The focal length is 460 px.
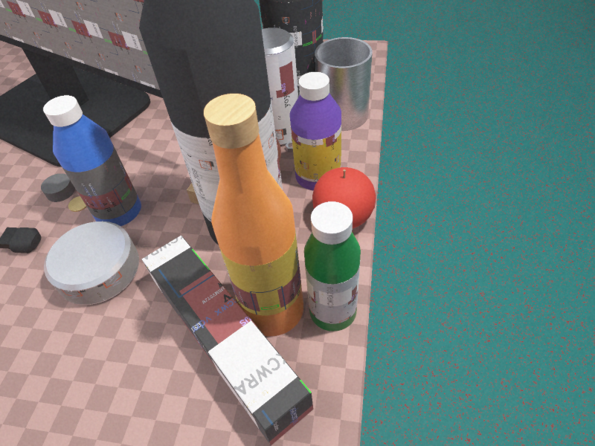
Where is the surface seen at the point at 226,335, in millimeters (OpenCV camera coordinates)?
(-59, 94, 383)

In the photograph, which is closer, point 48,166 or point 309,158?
point 309,158

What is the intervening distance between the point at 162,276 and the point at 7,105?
449mm

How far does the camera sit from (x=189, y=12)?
302 mm

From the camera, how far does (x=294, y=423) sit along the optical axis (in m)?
0.37

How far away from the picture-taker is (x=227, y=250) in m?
0.33

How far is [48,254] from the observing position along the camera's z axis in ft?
1.50

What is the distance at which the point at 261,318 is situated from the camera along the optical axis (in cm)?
39.9

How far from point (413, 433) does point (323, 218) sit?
2.568 ft

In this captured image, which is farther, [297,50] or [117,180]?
[297,50]

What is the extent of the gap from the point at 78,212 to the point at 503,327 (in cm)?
95.1

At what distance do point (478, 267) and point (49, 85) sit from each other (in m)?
1.03

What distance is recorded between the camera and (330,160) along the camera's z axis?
1.660 ft

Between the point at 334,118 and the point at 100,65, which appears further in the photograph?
the point at 100,65

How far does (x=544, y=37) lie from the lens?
186.1 centimetres

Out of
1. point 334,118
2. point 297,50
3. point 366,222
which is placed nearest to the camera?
point 334,118

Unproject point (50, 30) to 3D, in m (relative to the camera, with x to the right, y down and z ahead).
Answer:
(-0.284, -0.220, 0.529)

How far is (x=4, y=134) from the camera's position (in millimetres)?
632

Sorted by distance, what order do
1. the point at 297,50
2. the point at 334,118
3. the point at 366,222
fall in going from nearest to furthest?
the point at 334,118
the point at 366,222
the point at 297,50

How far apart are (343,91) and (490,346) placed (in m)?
0.77

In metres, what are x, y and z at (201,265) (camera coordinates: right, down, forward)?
(-0.089, 0.040, 0.431)

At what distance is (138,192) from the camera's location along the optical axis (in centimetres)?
55.7

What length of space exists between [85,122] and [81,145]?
23 mm
